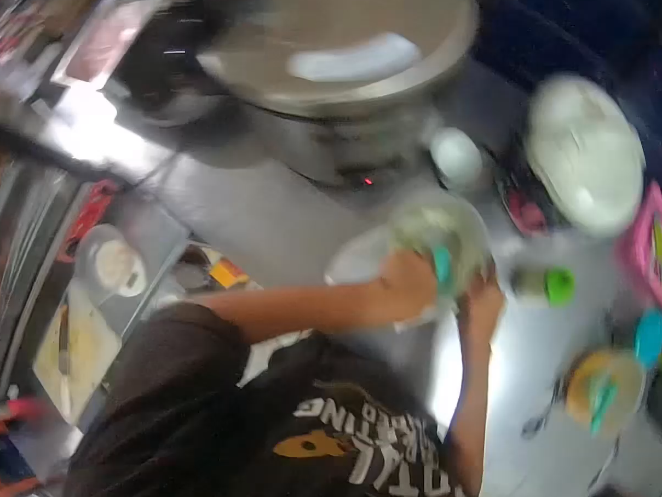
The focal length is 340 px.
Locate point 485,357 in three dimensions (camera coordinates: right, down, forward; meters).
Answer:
(0.226, 0.154, 0.430)

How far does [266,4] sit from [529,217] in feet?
1.758

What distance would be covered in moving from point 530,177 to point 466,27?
25.3 cm

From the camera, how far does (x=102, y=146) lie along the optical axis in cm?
69.2

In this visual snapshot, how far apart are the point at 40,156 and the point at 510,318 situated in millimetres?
1065

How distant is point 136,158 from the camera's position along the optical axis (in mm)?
713

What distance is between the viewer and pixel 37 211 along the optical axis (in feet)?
1.803

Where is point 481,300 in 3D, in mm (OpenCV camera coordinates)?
(217, 74, 446)

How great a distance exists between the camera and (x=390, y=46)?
0.993 feet

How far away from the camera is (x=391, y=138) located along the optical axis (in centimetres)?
48.1

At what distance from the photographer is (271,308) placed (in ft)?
1.164

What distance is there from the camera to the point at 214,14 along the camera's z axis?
0.325m

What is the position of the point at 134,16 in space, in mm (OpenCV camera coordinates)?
(-506, -642, 644)

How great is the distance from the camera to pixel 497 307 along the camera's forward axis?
446 mm

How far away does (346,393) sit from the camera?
0.354m

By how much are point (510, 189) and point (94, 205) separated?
0.888 m
